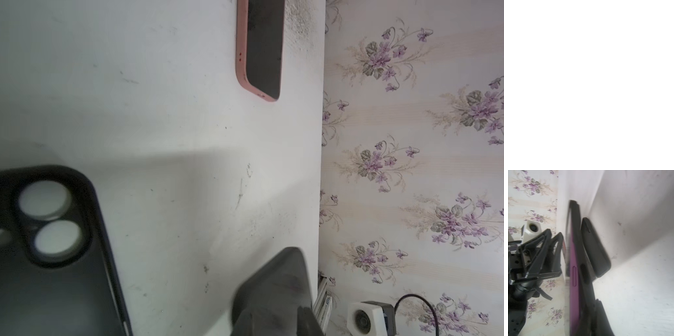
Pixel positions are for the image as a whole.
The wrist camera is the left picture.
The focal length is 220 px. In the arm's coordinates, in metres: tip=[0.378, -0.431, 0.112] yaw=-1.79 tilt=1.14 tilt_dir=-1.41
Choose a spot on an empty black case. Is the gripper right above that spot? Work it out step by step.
Empty black case: at (36, 289)
Where the gripper would land: (137, 271)
Gap right in the picture ≈ -0.046 m
Gap up in the picture ≈ 0.012 m (measured parallel to the ground, though from here the point appears below the landing spot)
Picture right, in the arm's axes = (cos(yaw), sin(yaw)) = (cos(-1.79), sin(-1.79)) = (-0.217, -0.976)
Picture up, in the arm's axes = (-sin(yaw), cos(yaw)) = (0.976, -0.217)
Move = gap right · picture right + gap up · picture up = -0.046 · (-0.217, -0.976) + 0.012 · (0.976, -0.217) = (0.022, 0.042) m
New position = tip + move = (0.378, -0.431) + (0.022, 0.042) = (0.400, -0.389) m
Length of the move = √(0.022² + 0.042²) = 0.047 m
Lined up (within 0.02 m)? 0.047 ≥ 0.02, so no
